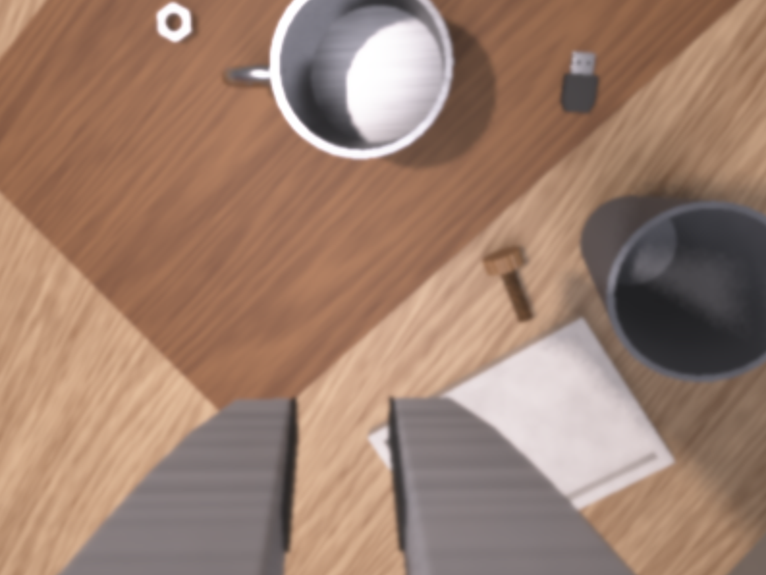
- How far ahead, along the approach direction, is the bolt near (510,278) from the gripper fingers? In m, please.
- 0.265 m
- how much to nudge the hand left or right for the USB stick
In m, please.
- 0.138 m right
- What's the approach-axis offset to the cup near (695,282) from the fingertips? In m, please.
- 0.233 m
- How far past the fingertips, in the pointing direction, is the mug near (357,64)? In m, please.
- 0.320 m
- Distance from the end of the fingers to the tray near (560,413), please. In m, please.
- 0.360 m
